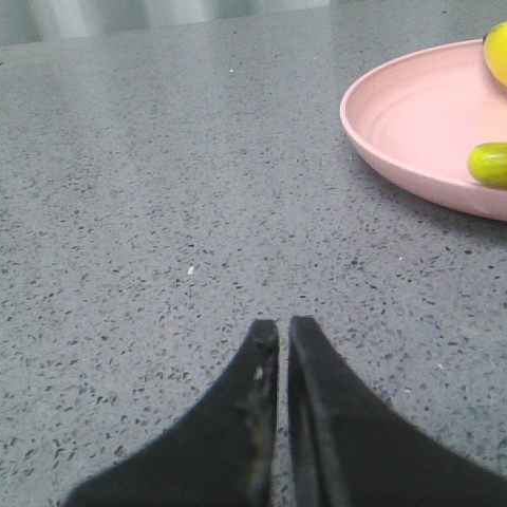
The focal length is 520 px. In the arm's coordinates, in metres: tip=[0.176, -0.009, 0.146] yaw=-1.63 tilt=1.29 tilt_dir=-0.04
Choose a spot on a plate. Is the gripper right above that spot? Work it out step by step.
Plate: at (417, 127)
Going straight down, the gripper lands at: (286, 479)
Error right in the picture ≈ 0.079 m
Error up in the picture ≈ 0.207 m
Picture right, in the arm's axes = (cos(yaw), sin(yaw)) = (cos(-1.63), sin(-1.63)) = (-0.059, -0.998)
Picture up, in the arm's axes = (-sin(yaw), cos(yaw)) = (0.998, -0.059)
Move = error right * picture right + error up * picture up = 0.079 * (-0.059, -0.998) + 0.207 * (0.998, -0.059) = (0.202, -0.091) m
Target = tip + move = (0.176, -0.009) + (0.202, -0.091) = (0.378, -0.100) m
Distance to move = sqrt(0.202^2 + (-0.091)^2) = 0.222 m
Lined up (within 0.02 m)? 0.222 >= 0.02, so no
